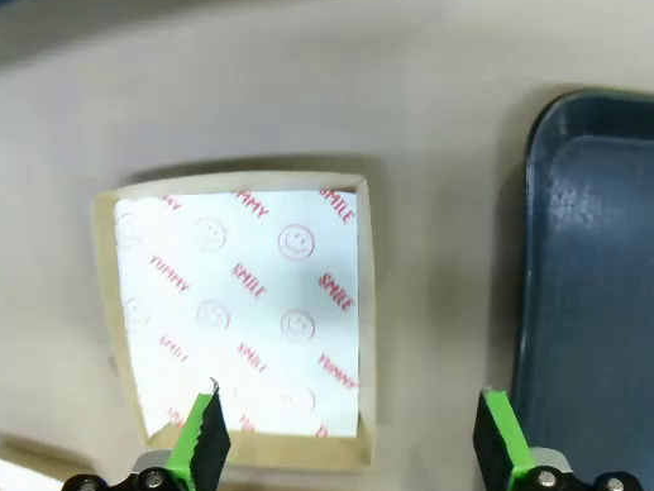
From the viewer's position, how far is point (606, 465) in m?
0.22

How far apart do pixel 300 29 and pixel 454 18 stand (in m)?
0.07

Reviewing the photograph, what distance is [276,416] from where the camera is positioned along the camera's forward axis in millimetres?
246

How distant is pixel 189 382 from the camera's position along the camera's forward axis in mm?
247

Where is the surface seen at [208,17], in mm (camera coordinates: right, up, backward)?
(-59, 113, -202)

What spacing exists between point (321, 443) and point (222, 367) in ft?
0.23

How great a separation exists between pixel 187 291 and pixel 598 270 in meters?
0.21

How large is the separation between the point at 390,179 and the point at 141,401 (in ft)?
0.60

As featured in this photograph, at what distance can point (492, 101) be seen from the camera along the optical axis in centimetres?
19.3

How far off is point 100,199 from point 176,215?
4.0 cm

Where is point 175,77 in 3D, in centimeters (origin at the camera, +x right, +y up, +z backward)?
(-7.6, 8.4, -21.1)

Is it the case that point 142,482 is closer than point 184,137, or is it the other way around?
point 142,482

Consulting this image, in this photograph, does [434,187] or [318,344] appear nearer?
[434,187]

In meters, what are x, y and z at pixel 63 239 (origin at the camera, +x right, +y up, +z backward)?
(-0.156, 0.006, -0.241)

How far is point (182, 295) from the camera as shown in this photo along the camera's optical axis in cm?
23.6

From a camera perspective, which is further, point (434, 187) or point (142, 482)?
point (434, 187)

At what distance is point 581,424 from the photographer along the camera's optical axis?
0.22 m

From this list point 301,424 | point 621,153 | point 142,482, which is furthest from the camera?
point 301,424

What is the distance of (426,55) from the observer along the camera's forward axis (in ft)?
0.63

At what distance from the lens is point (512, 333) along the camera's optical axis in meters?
0.21

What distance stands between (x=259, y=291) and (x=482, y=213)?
11.6 centimetres

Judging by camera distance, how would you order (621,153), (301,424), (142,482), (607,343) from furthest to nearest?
(301,424) → (607,343) → (621,153) → (142,482)

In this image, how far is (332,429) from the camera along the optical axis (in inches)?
9.53
